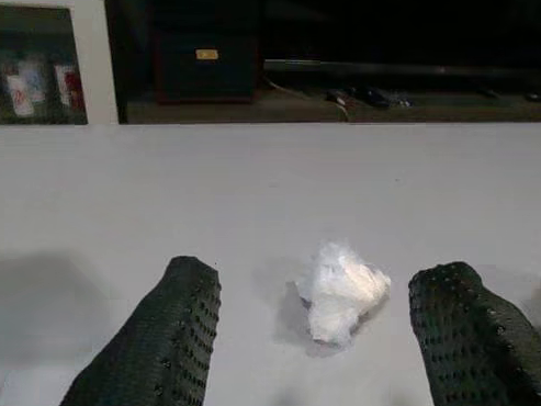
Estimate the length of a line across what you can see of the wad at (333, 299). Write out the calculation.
Real size: about 5.2 cm
Endpoints: (309, 332), (362, 261)
Size in the image = sqrt((362 - 309)^2 + (332 - 261)^2) = 89 px
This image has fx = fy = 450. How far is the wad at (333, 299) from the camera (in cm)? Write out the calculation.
Depth = focal length * real size / size in the image = 450 * 5.2 / 89 = 26.3 cm
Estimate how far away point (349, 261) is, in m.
0.262
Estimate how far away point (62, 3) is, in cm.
86.1
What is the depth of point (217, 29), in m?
0.955
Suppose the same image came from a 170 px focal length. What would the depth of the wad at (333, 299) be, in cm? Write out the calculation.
Depth = focal length * real size / size in the image = 170 * 5.2 / 89 = 9.9 cm
